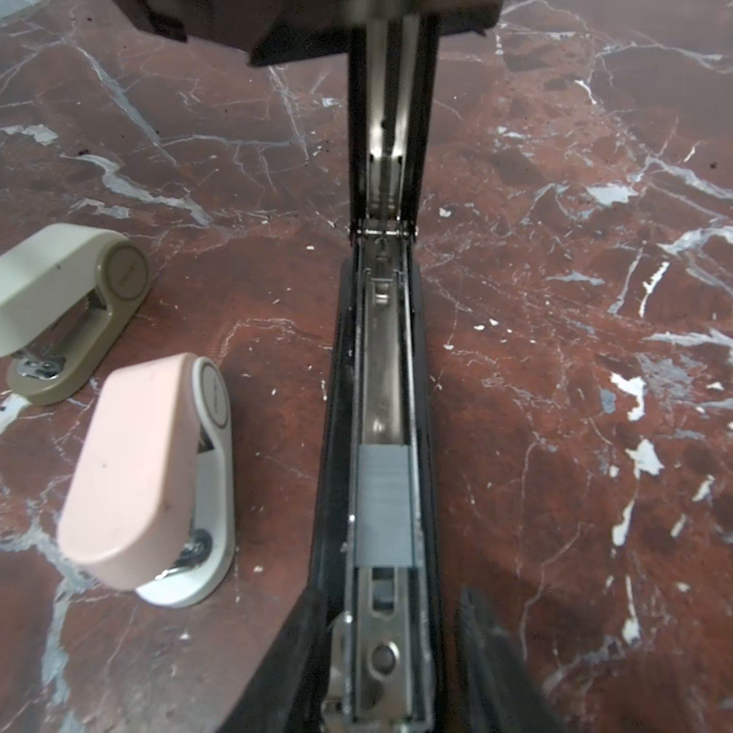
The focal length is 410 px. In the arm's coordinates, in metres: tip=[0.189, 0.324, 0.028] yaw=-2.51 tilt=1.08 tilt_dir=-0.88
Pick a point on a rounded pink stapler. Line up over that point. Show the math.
Rounded pink stapler: at (137, 470)
Going straight down, the gripper lands at: (380, 605)
Error right in the picture ≈ -0.055 m
Error up in the picture ≈ 0.025 m
Picture right, in the arm's axes = (cos(yaw), sin(yaw)) = (cos(-2.51), sin(-2.51)) = (-0.807, -0.590)
Picture up, in the arm's axes = (-sin(yaw), cos(yaw)) = (0.590, -0.807)
Move = error right × picture right + error up × picture up = -0.055 × (-0.807, -0.590) + 0.025 × (0.590, -0.807) = (0.059, 0.012) m
New position = tip + move = (0.189, 0.324) + (0.059, 0.012) = (0.248, 0.336) m
Length of the move = √(0.059² + 0.012²) = 0.060 m
Lined up already (within 0.02 m)? 0.060 ≥ 0.02, so no
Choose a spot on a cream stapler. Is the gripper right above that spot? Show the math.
Cream stapler: at (25, 285)
Going straight down, the gripper lands at: (380, 605)
Error right in the picture ≈ -0.113 m
Error up in the picture ≈ 0.085 m
Picture right, in the arm's axes = (cos(yaw), sin(yaw)) = (cos(-2.51), sin(-2.51)) = (-0.807, -0.590)
Picture up, in the arm's axes = (-sin(yaw), cos(yaw)) = (0.590, -0.807)
Move = error right × picture right + error up × picture up = -0.113 × (-0.807, -0.590) + 0.085 × (0.590, -0.807) = (0.141, -0.002) m
New position = tip + move = (0.189, 0.324) + (0.141, -0.002) = (0.330, 0.322) m
Length of the move = √(0.141² + (-0.002)²) = 0.141 m
Lined up (within 0.02 m)? 0.141 ≥ 0.02, so no
